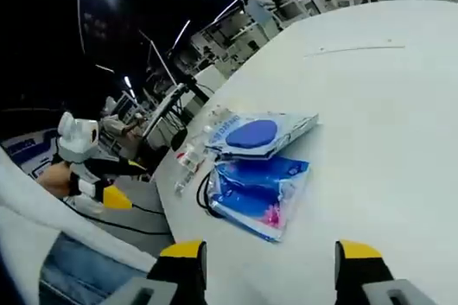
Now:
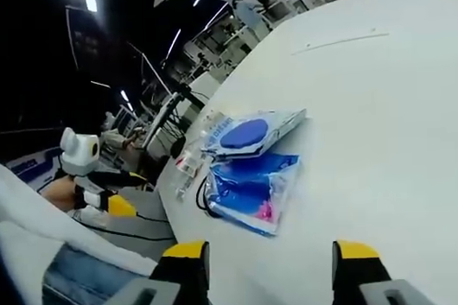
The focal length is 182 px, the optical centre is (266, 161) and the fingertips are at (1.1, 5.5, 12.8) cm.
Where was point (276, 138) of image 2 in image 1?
[287, 142]
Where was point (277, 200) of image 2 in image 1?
[285, 207]
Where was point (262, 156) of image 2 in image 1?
[271, 160]
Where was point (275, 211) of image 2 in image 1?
[281, 217]
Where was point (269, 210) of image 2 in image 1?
[275, 215]
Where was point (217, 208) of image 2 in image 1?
[219, 208]
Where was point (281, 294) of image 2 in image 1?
[282, 300]
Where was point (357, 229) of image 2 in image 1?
[362, 235]
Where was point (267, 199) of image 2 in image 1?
[274, 204]
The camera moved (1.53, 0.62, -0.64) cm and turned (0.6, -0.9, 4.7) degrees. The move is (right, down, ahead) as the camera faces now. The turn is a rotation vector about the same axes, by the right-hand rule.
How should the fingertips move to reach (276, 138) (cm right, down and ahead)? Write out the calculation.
Same point in image 1: (287, 142)
Lens distortion: small
With the camera's turn undone = (287, 142) rotated by (-0.6, 0.9, -4.7) degrees = (288, 142)
Shift in x = 288 - 276 = 12 px
Pixels from centre = 288 - 266 = 22 px
Depth = (focal length * move right - pixels from centre * move ahead) / shift = (182 * 1.53 - 22 * (-0.64)) / 12 = (278.46 - (-14.08)) / 12 = 292.54 / 12 = 24.4 cm
Right of the camera = (x - centre x) * depth / focal length = (276 - 266) * 24.4 / 182 = 1.3 cm
Down from the camera = (y - centre y) * depth / focal length = (138 - 161) * 24.4 / 182 = -3.1 cm
From the fingertips = (right, down, depth) - fingertips = (1.3, -3.1, 24.4) - (1.1, 5.5, 12.8) = (0.2, -8.6, 11.6) cm
Would closing now pinch that exact spot? no
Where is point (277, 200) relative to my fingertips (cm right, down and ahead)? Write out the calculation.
Same point in image 1: (285, 207)
Lens distortion: small
With the camera's turn undone = (285, 207) rotated by (-0.6, 0.9, -4.7) degrees = (292, 207)
Shift in x = 292 - 277 = 15 px
Pixels from centre = 292 - 266 = 26 px
Depth = (focal length * move right - pixels from centre * move ahead) / shift = (182 * 1.53 - 26 * (-0.64)) / 15 = (278.46 - (-16.64)) / 15 = 295.1 / 15 = 19.7 cm
Right of the camera ≈ 1.3 cm
Down from the camera ≈ 4.4 cm
From the fingertips = (right, down, depth) - fingertips = (1.3, 4.4, 19.7) - (1.1, 5.5, 12.8) = (0.2, -1.1, 6.9) cm
Would closing now pinch that exact spot? no
